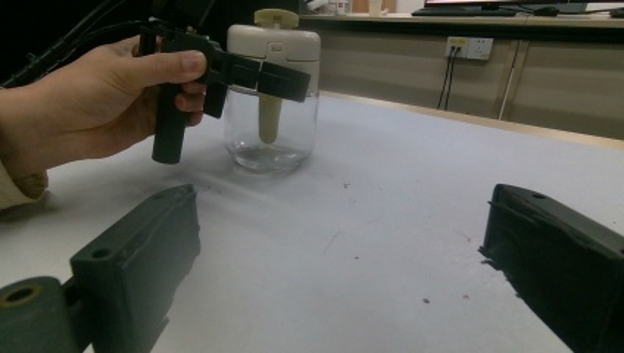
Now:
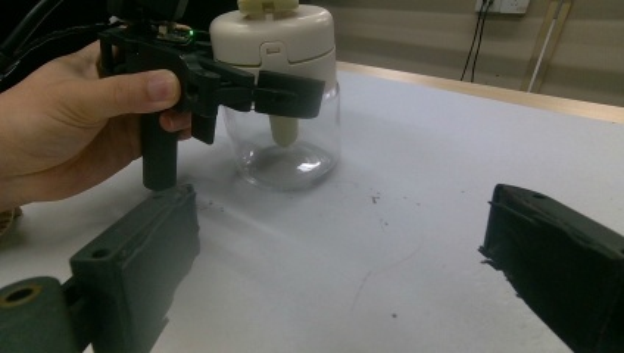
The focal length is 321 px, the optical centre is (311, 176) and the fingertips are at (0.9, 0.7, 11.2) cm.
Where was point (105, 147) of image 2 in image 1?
[133, 118]
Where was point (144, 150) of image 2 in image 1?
[158, 129]
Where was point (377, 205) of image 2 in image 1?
[346, 188]
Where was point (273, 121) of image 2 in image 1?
[260, 120]
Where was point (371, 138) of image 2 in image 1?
[344, 142]
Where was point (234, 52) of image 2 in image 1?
[246, 47]
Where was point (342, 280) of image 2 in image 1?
[316, 235]
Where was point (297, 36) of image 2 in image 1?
[295, 42]
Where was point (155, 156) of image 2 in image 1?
[165, 135]
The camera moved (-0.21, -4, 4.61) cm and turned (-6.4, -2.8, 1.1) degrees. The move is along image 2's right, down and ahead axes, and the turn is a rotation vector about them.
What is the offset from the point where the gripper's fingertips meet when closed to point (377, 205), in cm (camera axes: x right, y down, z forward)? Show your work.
Match in image 1: (346, 188)
Lens distortion: small
Corrected for the turn = (346, 188) rotated by (6.4, 2.8, -1.1) degrees = (362, 151)
Disparity in y = 151 - 205 = -54 px
Pixels from centre = 151 - 176 = -25 px
Depth = (focal length · move down - pixels from centre · move ahead) / disparity = (321 · (-4) - (-25) · 4.61) / (-54) = (-1284 - (-115.25)) / (-54) = -1168.75 / (-54) = 21.6 cm
Right of the camera = (x - centre x) · depth / focal length = (377 - 311) · 21.6 / 321 = 4.4 cm
Down from the camera = (y - centre y) · depth / focal length = (205 - 176) · 21.6 / 321 = 2.0 cm
From the fingertips = (right, down, depth) - fingertips = (4.4, 2.0, 21.6) - (0.9, 0.7, 11.2) = (3.5, 1.3, 10.4) cm
If I closed now, would that point be between the fingertips? no
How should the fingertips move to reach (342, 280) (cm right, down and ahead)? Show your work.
Match in image 1: (316, 235)
Lens distortion: small
Corrected for the turn = (316, 235) rotated by (6.4, 2.8, -1.1) degrees = (332, 198)
Disparity in y = 198 - 280 = -82 px
Pixels from centre = 198 - 176 = 22 px
Depth = (focal length · move down - pixels from centre · move ahead) / disparity = (321 · (-4) - 22 · 4.61) / (-82) = (-1284 - 101.42) / (-82) = -1385.42 / (-82) = 16.9 cm
Right of the camera = (x - centre x) · depth / focal length = (342 - 311) · 16.9 / 321 = 1.6 cm
Down from the camera = (y - centre y) · depth / focal length = (280 - 176) · 16.9 / 321 = 5.5 cm
From the fingertips = (right, down, depth) - fingertips = (1.6, 5.5, 16.9) - (0.9, 0.7, 11.2) = (0.7, 4.8, 5.7) cm
If I closed now, would that point be between the fingertips? no
